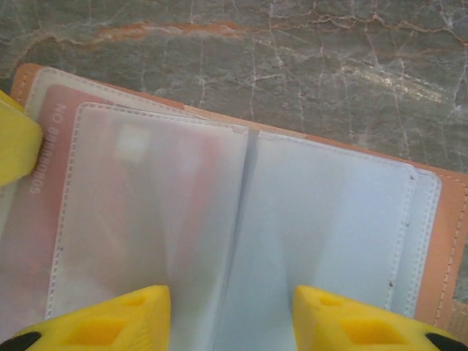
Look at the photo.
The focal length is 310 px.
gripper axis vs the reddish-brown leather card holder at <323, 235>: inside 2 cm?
no
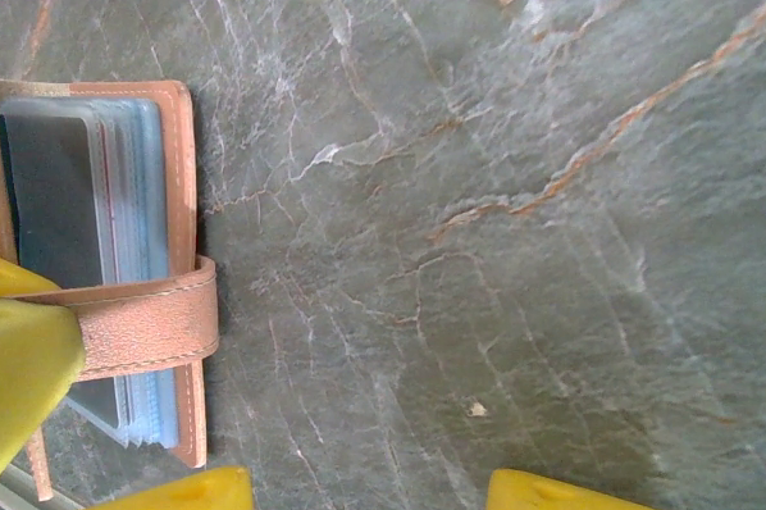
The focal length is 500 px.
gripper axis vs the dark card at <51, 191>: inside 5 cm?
no
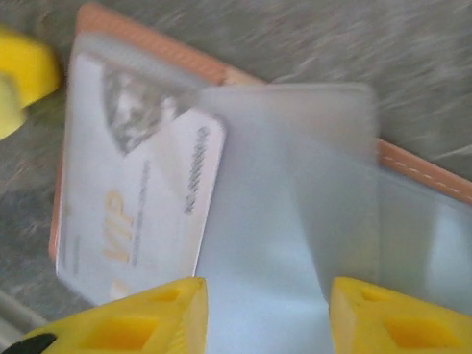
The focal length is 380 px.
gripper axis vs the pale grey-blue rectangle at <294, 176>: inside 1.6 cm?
no
